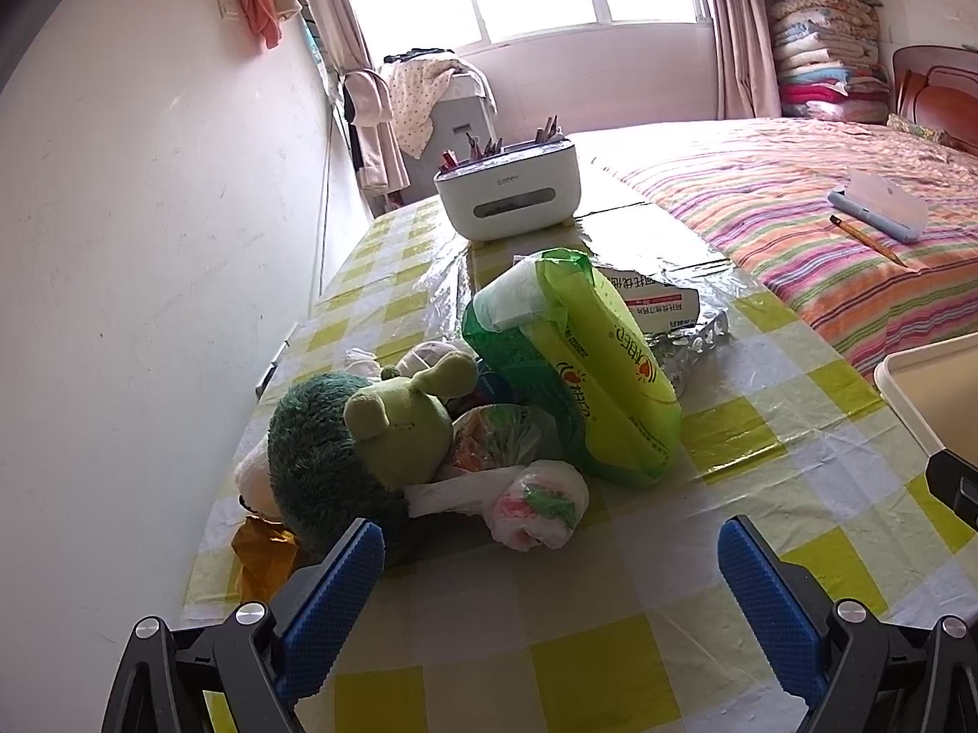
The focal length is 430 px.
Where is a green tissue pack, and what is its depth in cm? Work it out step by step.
Pixel: (595, 377)
Edges: (505, 271), (660, 477)
Size in the image = √((660 - 505)² + (477 - 271)²) = 258 px
True size ≈ 13.2 cm
Depth = focal length × true size / size in the image = 430 × 13.2 / 258 = 22.0 cm
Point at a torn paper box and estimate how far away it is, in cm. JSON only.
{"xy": [651, 298], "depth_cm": 28.0}
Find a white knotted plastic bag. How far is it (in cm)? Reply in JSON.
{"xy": [540, 512], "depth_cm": 17.7}
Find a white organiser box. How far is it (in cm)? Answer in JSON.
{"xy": [509, 188], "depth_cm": 50.9}
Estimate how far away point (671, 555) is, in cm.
19.9
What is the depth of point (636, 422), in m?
0.213
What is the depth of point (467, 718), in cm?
15.5
